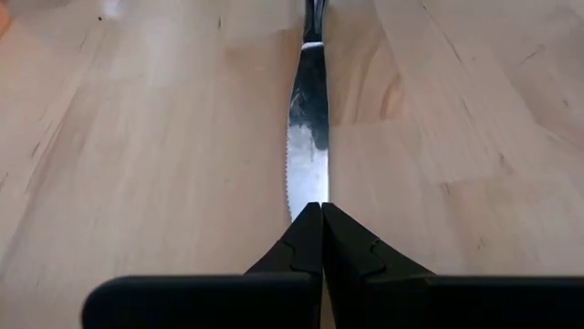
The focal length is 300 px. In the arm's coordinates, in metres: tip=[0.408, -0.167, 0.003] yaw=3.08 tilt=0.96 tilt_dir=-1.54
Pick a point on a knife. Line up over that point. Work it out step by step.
Knife: pixel (307, 145)
Going straight down, the gripper lands at: (322, 227)
Gap right in the picture ≈ -0.005 m
Gap up in the picture ≈ 0.037 m
Picture right, in the arm's axes = (cos(yaw), sin(yaw)) = (cos(3.08), sin(3.08)) = (-0.998, 0.062)
Picture up, in the arm's axes = (-sin(yaw), cos(yaw)) = (-0.062, -0.998)
Move = gap right · picture right + gap up · picture up = -0.005 · (-0.998, 0.062) + 0.037 · (-0.062, -0.998) = (0.003, -0.037) m
Goal = tip + move = (0.408, -0.167) + (0.003, -0.037) = (0.411, -0.204) m
Distance to move = √(0.003² + (-0.037)²) = 0.037 m
Lined up before moving (within 0.02 m)? 0.037 ≥ 0.02, so no
